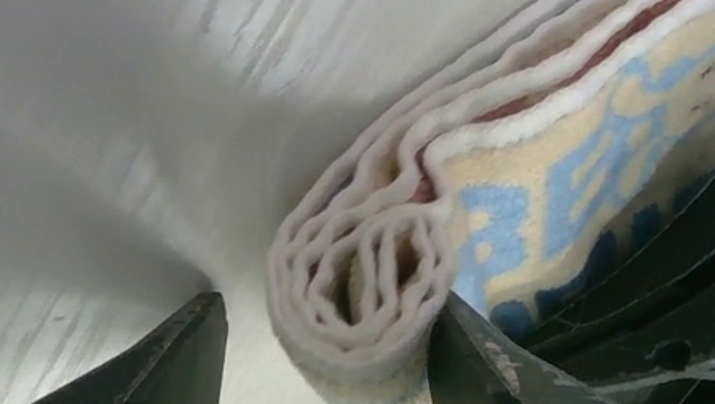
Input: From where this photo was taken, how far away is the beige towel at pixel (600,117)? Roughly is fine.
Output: Roughly 17 cm from the viewpoint.
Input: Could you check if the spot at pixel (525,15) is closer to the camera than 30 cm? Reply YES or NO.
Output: YES
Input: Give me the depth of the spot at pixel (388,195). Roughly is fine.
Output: Around 14 cm.
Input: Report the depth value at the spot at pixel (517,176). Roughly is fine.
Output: Roughly 17 cm.
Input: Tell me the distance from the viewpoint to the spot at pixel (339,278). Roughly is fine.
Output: Roughly 14 cm.
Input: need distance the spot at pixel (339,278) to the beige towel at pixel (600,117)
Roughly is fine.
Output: It's about 8 cm.
